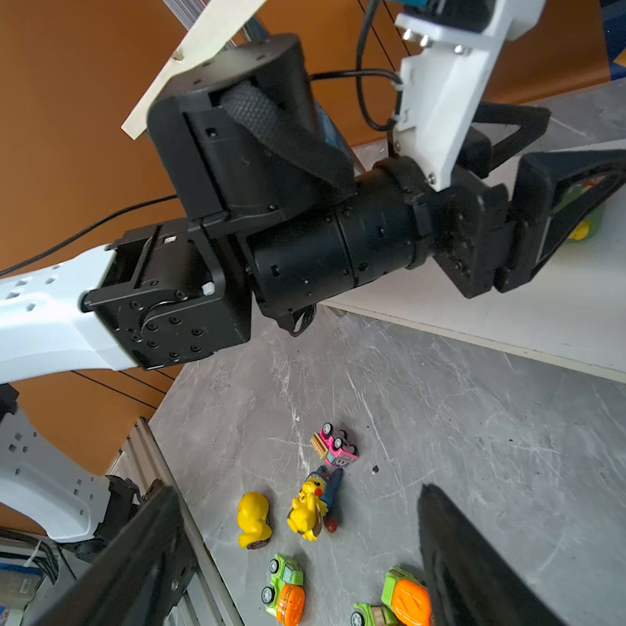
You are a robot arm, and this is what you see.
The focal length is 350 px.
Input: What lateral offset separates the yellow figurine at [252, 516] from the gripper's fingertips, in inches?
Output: Left: 2.0 in
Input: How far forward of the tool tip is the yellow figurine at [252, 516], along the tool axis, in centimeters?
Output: ~20.0 cm
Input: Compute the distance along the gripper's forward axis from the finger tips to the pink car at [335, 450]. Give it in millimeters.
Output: ~210 mm
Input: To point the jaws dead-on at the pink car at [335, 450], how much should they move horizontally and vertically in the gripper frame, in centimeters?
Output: Right: 4.4 cm / down: 21.8 cm
